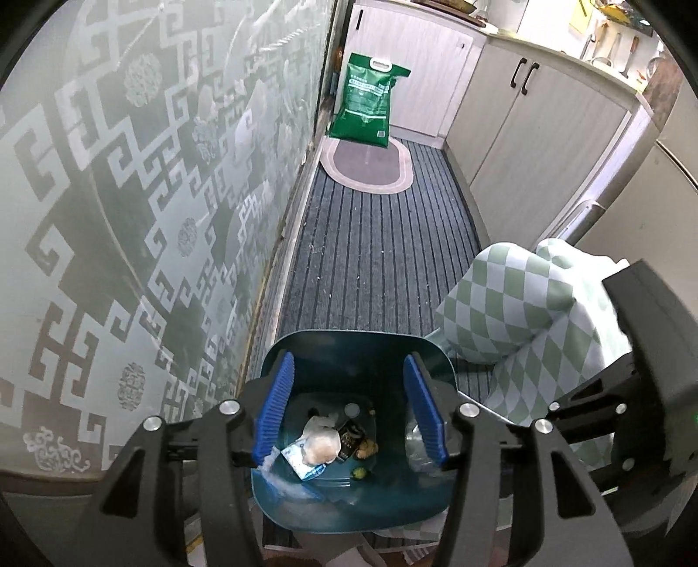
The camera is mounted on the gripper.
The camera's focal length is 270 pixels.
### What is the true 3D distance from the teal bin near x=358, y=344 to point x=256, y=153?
26.0cm

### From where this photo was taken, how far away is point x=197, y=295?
19.8cm

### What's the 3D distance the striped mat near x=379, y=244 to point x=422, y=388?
69.6cm

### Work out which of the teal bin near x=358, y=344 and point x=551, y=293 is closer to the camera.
point x=551, y=293

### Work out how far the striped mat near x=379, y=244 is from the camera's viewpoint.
76.5cm

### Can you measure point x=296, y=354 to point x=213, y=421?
25.6cm

